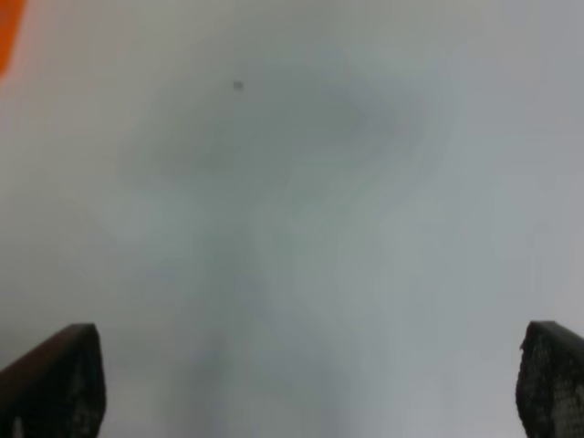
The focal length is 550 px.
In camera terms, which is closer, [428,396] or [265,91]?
[428,396]

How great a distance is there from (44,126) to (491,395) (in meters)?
0.327

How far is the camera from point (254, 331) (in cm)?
33.1

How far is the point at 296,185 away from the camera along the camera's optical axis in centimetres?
36.4

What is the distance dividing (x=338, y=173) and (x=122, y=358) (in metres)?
0.175

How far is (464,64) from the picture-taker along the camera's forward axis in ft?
1.315

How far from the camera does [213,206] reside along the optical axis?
357mm

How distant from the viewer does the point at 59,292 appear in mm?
333

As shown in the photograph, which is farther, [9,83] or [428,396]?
[9,83]

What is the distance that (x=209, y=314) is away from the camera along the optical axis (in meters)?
0.333

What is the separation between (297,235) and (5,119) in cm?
20.8

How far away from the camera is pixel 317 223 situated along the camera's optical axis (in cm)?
35.6

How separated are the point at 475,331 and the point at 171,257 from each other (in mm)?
191

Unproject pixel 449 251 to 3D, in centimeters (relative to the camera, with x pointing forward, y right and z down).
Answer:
(35.3, 9.8, 2.0)

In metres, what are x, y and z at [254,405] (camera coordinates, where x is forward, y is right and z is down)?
(0.318, -0.023, 0.106)

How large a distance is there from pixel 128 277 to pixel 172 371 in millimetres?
62

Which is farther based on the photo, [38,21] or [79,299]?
[38,21]

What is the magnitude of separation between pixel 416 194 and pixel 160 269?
171mm

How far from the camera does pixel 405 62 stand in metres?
0.399

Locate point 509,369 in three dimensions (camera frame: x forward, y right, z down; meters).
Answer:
(0.332, 0.128, 0.089)

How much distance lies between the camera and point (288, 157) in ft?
1.217
